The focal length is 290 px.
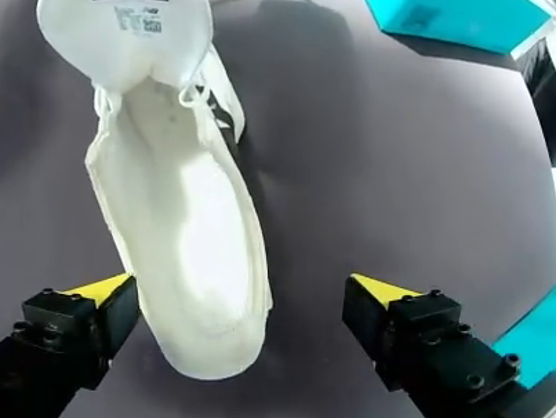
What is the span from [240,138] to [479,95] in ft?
1.103

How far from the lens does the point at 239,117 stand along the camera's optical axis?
23.0cm

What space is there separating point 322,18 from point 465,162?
0.770 ft

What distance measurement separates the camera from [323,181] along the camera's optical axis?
0.252 m

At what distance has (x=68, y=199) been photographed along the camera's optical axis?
207mm

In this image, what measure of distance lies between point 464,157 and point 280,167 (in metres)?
0.224

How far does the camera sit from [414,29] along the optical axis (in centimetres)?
28.4

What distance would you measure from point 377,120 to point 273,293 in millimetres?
190

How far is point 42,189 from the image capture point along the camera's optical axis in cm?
20.2

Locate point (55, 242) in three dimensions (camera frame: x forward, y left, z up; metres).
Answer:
(0.201, 0.193, -0.036)

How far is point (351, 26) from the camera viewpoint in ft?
0.924

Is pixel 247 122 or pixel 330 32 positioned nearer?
pixel 247 122

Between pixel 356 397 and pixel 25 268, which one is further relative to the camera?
pixel 356 397

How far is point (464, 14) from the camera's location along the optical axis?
24.6 centimetres

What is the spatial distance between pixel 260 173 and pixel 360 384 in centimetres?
22.4

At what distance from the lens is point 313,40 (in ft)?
0.882

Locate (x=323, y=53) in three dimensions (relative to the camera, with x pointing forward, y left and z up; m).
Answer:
(0.269, -0.051, 0.159)

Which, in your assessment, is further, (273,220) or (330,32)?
(330,32)

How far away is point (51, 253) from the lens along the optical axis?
0.653ft

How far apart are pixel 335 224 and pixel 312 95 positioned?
121 mm

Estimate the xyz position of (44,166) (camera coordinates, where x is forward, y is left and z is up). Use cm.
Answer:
(20.5, 21.6, 3.4)
